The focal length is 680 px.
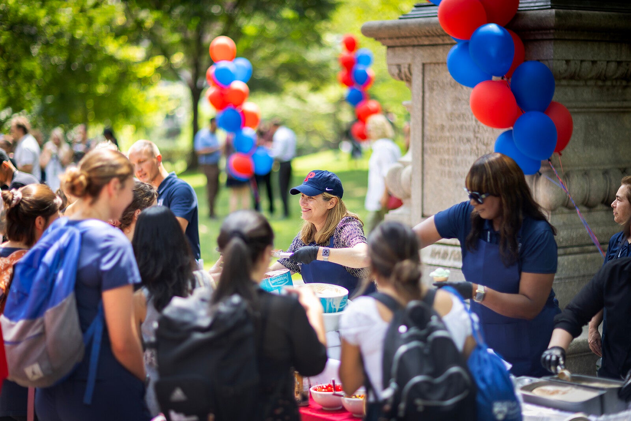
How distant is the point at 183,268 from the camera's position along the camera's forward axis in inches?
116

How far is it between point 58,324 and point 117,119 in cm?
1895

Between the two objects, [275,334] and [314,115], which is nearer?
[275,334]

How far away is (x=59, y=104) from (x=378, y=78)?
12315 mm

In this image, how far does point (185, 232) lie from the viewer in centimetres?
484

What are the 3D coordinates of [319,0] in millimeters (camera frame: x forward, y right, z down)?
(20406, 112, -6271)

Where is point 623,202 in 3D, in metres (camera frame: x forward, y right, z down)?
(4.07, 1.84, -0.05)

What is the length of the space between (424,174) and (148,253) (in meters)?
3.45

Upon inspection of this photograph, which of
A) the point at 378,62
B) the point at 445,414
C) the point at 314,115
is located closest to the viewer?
the point at 445,414

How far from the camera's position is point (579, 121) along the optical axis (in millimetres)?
5141

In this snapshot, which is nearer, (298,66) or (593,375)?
(593,375)

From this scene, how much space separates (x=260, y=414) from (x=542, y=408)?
124 centimetres

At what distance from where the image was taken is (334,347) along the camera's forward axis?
10.9ft

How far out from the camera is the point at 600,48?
5043 mm

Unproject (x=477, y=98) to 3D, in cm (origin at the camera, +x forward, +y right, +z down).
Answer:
(454, 108, -74)

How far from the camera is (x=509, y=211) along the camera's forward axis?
3.36m

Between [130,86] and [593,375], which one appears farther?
[130,86]

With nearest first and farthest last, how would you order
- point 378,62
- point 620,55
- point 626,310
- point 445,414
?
1. point 445,414
2. point 626,310
3. point 620,55
4. point 378,62

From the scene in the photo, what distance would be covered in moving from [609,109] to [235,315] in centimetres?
414

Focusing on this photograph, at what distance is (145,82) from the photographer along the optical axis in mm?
21219

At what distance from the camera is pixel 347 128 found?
26688 mm

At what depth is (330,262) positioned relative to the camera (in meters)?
4.13

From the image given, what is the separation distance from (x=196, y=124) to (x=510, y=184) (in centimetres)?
2116
